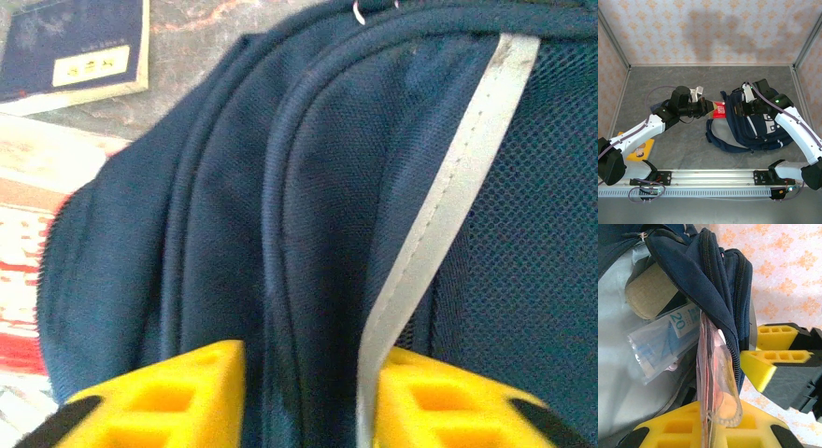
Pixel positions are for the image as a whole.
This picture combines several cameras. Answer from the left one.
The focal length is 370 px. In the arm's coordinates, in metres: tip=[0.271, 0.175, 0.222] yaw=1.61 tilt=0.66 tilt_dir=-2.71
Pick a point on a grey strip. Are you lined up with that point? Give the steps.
Grey strip: at (439, 234)
Spot straight below the gripper: (304, 357)
Error right in the image ≈ 0.033 m
Error up in the image ≈ 0.030 m
Image right, in the arm's axes = (cos(yaw), sin(yaw)) = (cos(1.61), sin(1.61)) = (-0.039, 0.999)
Image up, in the arm's axes = (-sin(yaw), cos(yaw)) = (-0.999, -0.039)
Move = error right × image right + error up × image up = 0.033 × (-0.039, 0.999) + 0.030 × (-0.999, -0.039) = (-0.031, 0.032) m
Target = tip + move = (0.271, 0.175) + (-0.031, 0.032) = (0.240, 0.207) m
Length of the move = √((-0.031)² + 0.032²) = 0.045 m
Lined up (within 0.02 m)? 0.045 ≥ 0.02, so no
